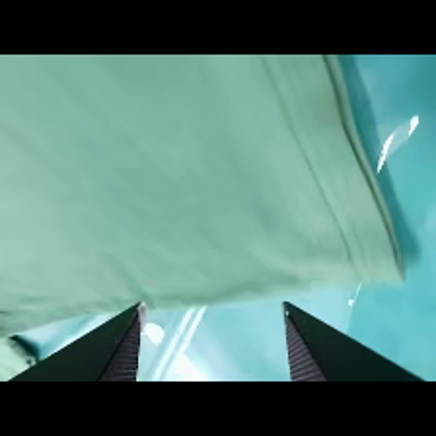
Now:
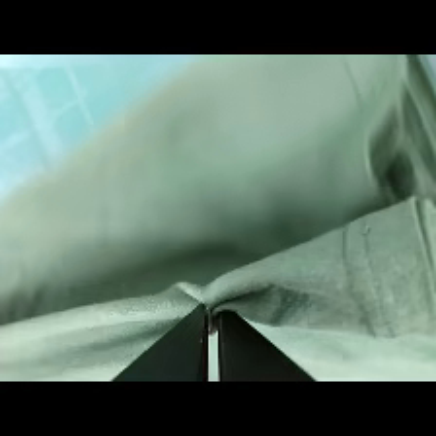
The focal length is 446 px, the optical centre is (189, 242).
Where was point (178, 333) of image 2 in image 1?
on the gripper
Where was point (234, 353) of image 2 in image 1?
on the gripper
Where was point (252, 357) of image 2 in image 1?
on the gripper
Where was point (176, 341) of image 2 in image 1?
on the gripper
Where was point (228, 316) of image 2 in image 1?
on the gripper
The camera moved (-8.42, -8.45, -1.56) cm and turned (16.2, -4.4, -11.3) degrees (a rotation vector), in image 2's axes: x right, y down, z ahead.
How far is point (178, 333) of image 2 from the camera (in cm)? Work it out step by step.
In image 1: it moves with the camera, so can't triangulate
Estimated depth ≈ 13.5 cm
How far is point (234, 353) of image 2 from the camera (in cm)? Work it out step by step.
In image 1: it moves with the camera, so can't triangulate
Estimated depth ≈ 12.2 cm
